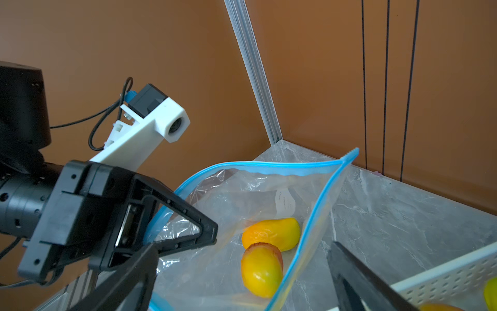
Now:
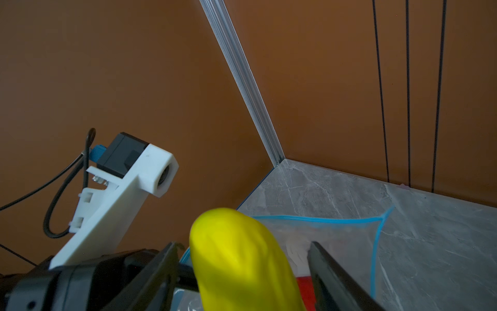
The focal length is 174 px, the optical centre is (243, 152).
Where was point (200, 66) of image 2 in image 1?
[211, 41]
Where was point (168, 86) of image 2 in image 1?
[181, 55]
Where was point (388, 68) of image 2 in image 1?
[371, 59]
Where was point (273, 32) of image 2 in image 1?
[279, 15]
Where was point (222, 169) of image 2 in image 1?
[221, 139]
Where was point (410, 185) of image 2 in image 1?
[383, 173]
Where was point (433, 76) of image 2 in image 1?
[406, 71]
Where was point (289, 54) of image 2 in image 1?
[291, 37]
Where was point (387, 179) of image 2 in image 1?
[365, 167]
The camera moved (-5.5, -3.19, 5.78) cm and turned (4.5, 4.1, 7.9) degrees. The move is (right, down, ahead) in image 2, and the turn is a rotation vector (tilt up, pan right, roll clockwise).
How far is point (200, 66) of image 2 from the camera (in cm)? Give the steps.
Match in image 1: (211, 41)
Lens distortion: small, but non-square pixels can throw off triangulation
Depth ≈ 48.1 cm
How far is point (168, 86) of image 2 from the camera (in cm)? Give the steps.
Match in image 1: (181, 55)
Lens distortion: small, but non-square pixels can throw off triangulation
Depth ≈ 44.3 cm
